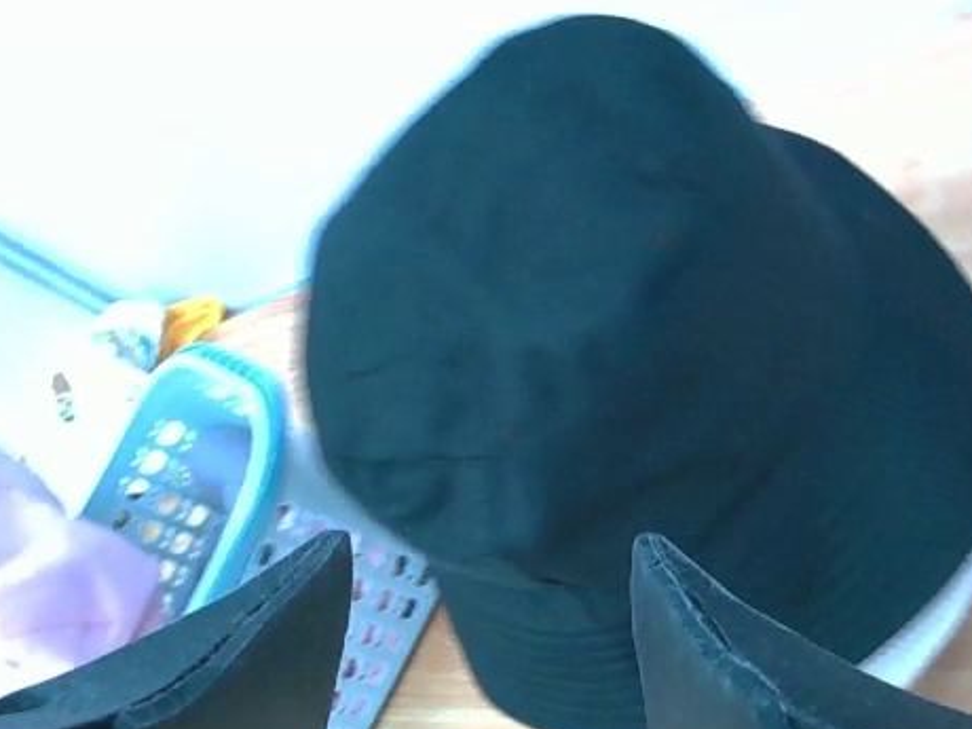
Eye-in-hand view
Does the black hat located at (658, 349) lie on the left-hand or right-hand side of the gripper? Right, that's it.
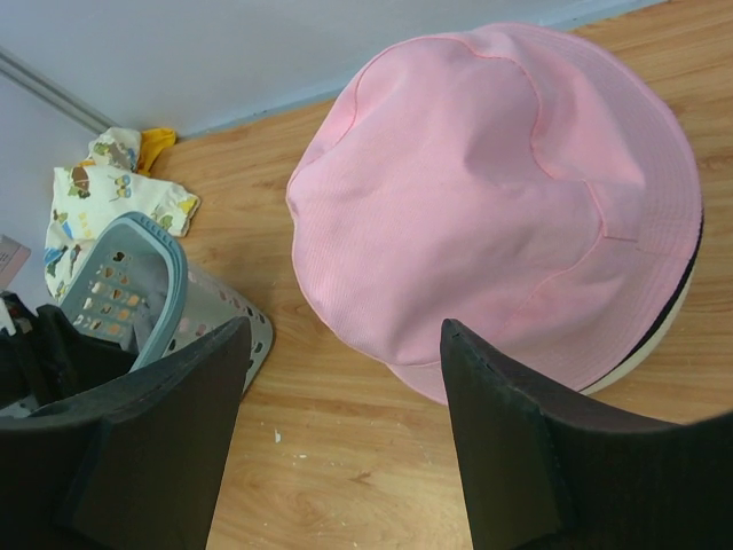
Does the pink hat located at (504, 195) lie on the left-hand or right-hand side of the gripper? Right, that's it.
